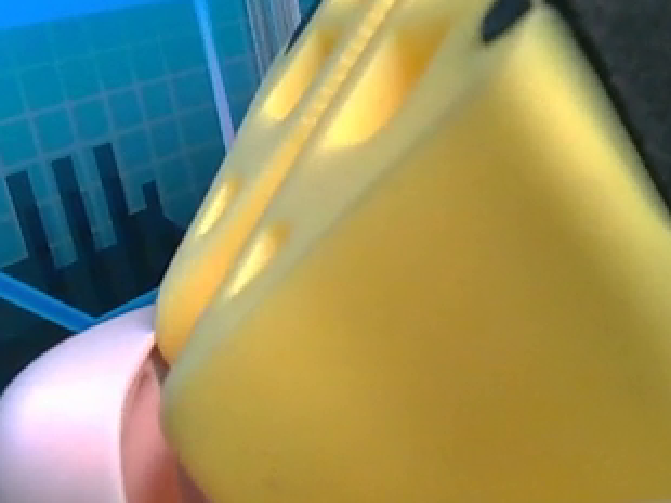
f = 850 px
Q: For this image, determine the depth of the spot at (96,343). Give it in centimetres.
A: 7.0
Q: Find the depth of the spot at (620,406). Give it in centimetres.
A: 5.0
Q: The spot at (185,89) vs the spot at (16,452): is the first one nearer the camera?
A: nope
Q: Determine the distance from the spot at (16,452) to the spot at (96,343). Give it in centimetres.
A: 1.1
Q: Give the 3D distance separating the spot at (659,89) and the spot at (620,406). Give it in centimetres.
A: 1.8
